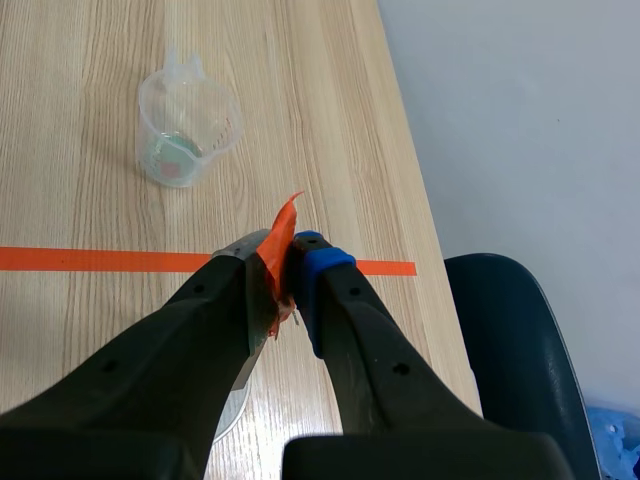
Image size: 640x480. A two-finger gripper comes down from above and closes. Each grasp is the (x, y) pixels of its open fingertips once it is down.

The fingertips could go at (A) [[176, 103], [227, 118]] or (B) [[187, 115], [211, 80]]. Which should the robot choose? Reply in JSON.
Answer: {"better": "B", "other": "finger_hits_object"}

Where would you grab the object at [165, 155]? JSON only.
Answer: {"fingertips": [[121, 142], [161, 123]]}

